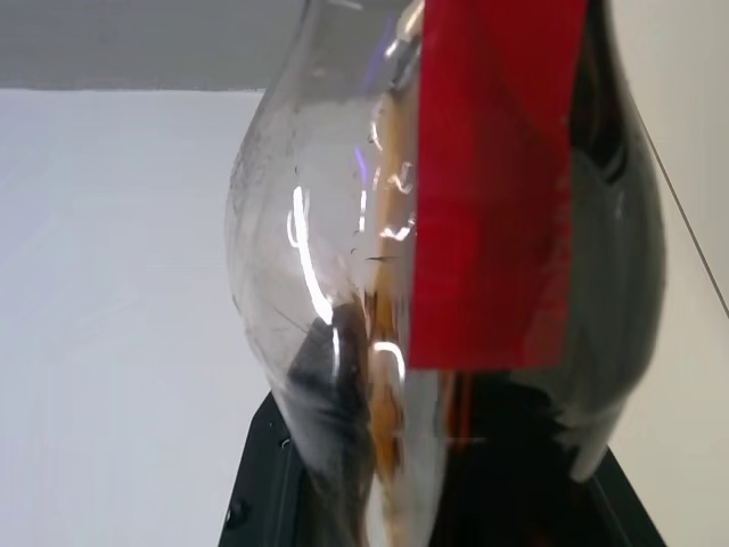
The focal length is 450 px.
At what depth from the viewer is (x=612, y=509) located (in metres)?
0.064

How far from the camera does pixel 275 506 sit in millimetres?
62

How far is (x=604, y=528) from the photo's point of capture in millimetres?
62

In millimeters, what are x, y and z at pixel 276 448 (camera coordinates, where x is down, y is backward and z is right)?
(26, -69, -14)

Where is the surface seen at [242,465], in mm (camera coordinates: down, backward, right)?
(29, -69, -19)

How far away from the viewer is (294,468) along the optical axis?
65 millimetres

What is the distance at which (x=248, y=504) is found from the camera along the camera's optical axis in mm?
63

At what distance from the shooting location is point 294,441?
70mm

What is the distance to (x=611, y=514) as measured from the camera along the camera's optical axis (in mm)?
64

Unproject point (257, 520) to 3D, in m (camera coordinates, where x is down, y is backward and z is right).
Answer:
(0.033, -0.061, -0.014)

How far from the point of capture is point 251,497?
0.064 metres

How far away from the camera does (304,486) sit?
0.213 ft
